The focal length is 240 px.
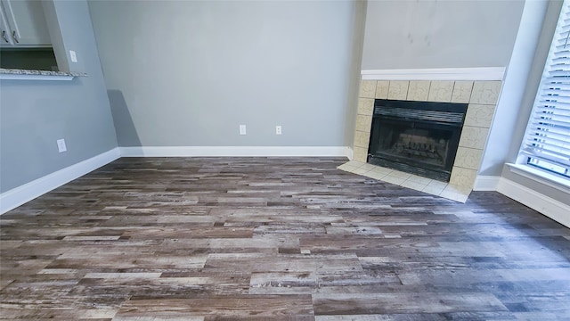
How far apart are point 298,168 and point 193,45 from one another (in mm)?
1965

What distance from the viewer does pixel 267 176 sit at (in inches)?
103

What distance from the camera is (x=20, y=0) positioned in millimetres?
2398

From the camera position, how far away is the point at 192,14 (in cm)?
280

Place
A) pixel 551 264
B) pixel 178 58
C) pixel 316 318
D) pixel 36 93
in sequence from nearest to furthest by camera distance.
pixel 316 318 → pixel 551 264 → pixel 36 93 → pixel 178 58

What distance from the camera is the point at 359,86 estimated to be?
9.76 feet

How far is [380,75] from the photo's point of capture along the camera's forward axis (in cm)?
270

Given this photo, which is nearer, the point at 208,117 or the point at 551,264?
the point at 551,264

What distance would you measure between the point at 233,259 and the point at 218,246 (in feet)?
0.56

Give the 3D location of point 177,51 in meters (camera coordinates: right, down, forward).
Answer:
(-1.30, -1.33, 2.92)

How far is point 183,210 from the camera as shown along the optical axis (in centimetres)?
194

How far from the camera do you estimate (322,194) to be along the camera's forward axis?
223 cm

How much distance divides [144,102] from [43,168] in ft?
4.12

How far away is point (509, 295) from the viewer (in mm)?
1182

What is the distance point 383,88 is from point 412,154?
2.68ft

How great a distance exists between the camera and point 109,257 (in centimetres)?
143

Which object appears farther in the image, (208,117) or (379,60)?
(208,117)

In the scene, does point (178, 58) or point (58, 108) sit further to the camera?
point (178, 58)

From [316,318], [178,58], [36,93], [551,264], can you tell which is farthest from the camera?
[178,58]

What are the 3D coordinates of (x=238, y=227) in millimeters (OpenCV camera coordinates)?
(-334, 481, 1717)

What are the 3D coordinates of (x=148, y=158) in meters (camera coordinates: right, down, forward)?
(-1.83, -0.03, 3.22)

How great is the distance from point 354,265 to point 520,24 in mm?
2283

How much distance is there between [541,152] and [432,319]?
1901 mm
